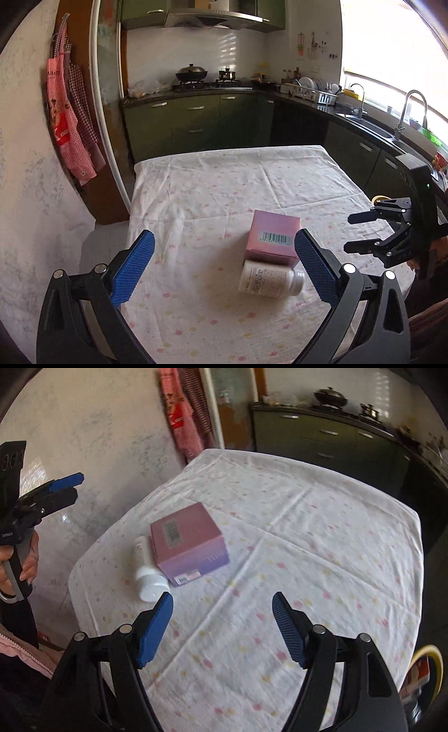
the white plastic bottle at (x=270, y=277) compared to the pink cardboard box at (x=272, y=238), nearer: the white plastic bottle
lens-to-spot at (x=148, y=63) distance: 140.3 centimetres
the spot at (x=231, y=314) depth: 18.2 centimetres
camera-to-spot at (x=128, y=110) distance: 120.0 centimetres
the spot at (x=249, y=286)-the spot at (x=360, y=107) closer to camera: the spot at (x=249, y=286)
lens-to-spot at (x=195, y=230) distance: 29.9 centimetres
the spot at (x=157, y=322) depth: 16.1 centimetres
